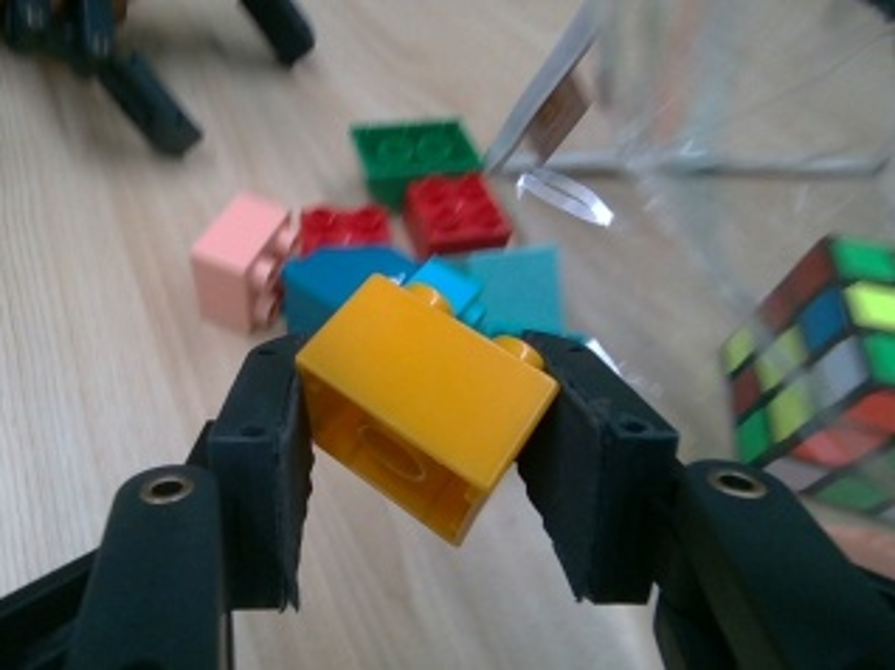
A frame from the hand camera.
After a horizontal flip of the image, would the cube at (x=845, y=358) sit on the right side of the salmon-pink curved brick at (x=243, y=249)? no
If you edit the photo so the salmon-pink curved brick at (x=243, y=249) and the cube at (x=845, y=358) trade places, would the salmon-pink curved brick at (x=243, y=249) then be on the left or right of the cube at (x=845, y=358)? right
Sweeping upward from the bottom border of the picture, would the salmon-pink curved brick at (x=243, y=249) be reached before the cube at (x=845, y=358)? no
